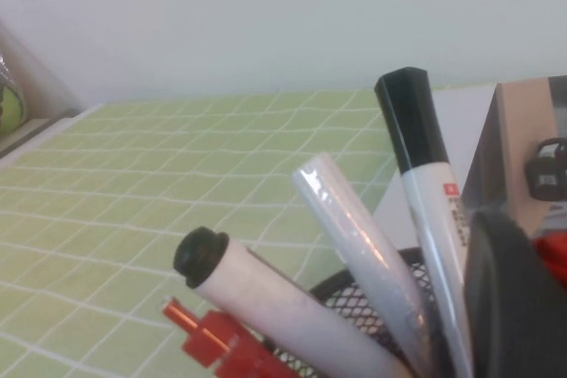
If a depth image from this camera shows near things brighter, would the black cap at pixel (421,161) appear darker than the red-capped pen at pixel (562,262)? yes
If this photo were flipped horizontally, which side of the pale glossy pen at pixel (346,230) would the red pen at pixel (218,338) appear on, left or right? right
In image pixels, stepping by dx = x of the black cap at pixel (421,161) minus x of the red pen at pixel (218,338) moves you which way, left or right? right
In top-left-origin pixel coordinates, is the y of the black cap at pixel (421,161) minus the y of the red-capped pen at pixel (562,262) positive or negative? negative
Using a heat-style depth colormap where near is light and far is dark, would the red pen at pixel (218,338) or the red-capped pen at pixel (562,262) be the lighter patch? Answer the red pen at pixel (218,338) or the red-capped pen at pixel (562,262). the red-capped pen
